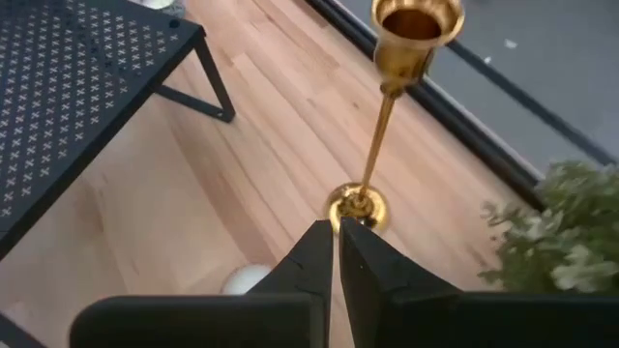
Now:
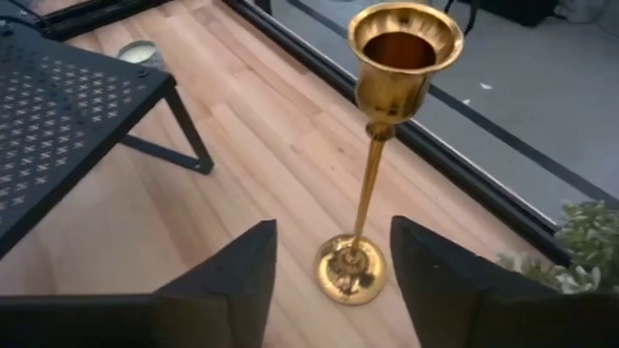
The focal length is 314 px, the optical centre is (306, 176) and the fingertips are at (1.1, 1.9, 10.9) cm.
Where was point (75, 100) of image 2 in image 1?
[103, 42]
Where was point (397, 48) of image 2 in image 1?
[410, 23]
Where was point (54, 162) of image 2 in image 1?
[89, 120]
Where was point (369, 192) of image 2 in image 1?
[378, 143]
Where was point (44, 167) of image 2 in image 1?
[80, 124]
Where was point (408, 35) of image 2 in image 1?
[420, 12]
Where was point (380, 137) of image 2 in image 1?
[392, 95]
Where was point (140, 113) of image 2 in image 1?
[174, 64]
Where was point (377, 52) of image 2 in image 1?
[394, 25]
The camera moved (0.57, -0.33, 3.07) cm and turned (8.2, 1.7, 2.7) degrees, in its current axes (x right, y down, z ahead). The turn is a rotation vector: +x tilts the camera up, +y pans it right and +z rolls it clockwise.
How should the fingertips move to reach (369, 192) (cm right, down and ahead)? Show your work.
Match in image 1: (378, 143)
Lens distortion: small
Corrected for the turn = (378, 143) rotated by (-8.2, -1.7, -2.7) degrees = (367, 185)
Shift in y = 185 - 192 = -7 px, too small to triangulate
Depth by eye ~ 16.9 cm
Right of the camera = (x - centre x) * depth / focal length = (369 - 306) * 16.9 / 314 = 3.4 cm
Down from the camera = (y - centre y) * depth / focal length = (192 - 176) * 16.9 / 314 = 0.9 cm
From the fingertips = (right, down, depth) - fingertips = (3.4, 0.9, 16.9) - (1.1, 1.9, 10.9) = (2.3, -1.0, 6.0) cm
Between the fingers? no
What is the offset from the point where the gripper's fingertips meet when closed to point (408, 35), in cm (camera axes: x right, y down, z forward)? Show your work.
Match in image 1: (420, 12)
Lens distortion: small
Corrected for the turn = (420, 12) rotated by (-8.2, -1.7, -2.7) degrees = (397, 62)
Shift in y = 62 - 35 = 27 px
Pixels from centre = 62 - 176 = -114 px
Depth = (focal length * move down - pixels from centre * move ahead) / shift = (314 * (-0.33) - (-114) * 3.07) / 27 = (-103.62 - (-349.98)) / 27 = 246.36 / 27 = 9.1 cm
Right of the camera = (x - centre x) * depth / focal length = (408 - 306) * 9.1 / 314 = 3.0 cm
Down from the camera = (y - centre y) * depth / focal length = (35 - 176) * 9.1 / 314 = -4.1 cm
From the fingertips = (right, down, depth) - fingertips = (3.0, -4.1, 9.1) - (1.1, 1.9, 10.9) = (1.9, -6.0, -1.8) cm
Between the fingers? no
